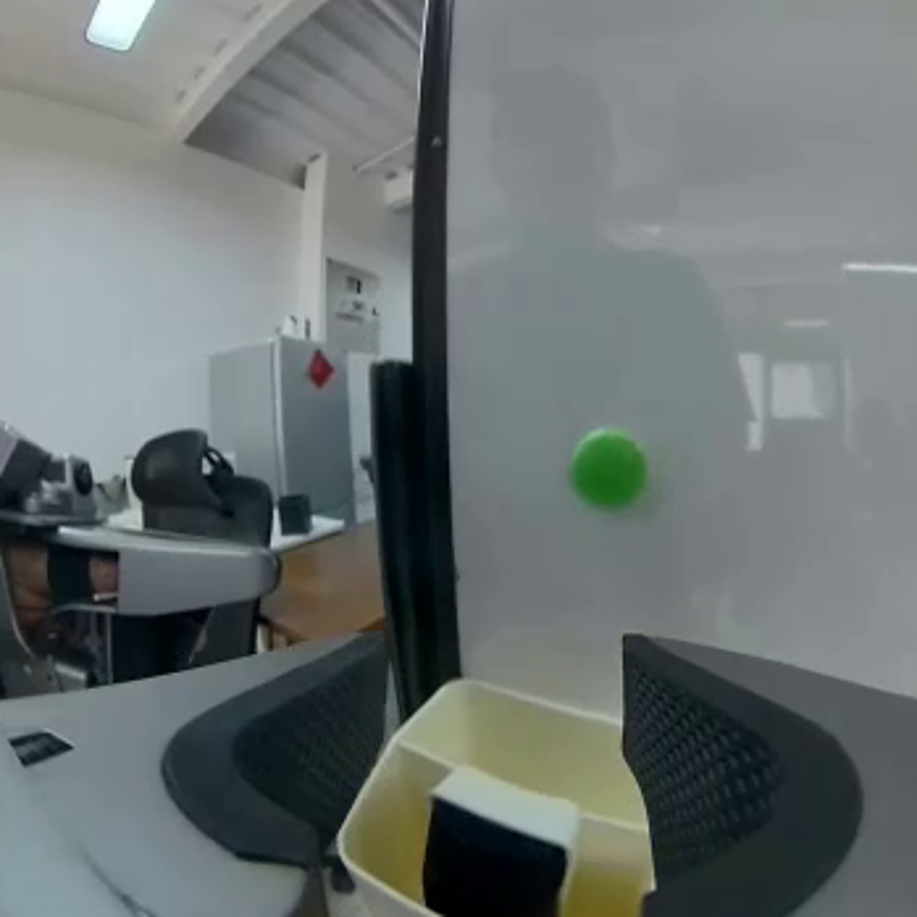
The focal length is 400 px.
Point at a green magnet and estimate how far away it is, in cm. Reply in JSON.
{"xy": [613, 471], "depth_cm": 17.4}
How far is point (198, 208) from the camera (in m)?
2.076
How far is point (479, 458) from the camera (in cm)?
21.6
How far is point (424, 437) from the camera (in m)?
0.222
